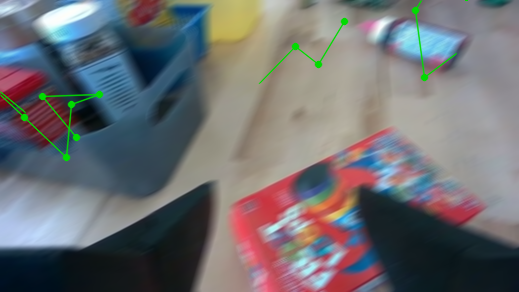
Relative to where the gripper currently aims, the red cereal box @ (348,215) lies 3.8 cm to the right and 2.9 cm down.
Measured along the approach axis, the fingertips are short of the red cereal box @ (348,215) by 2.7 cm.
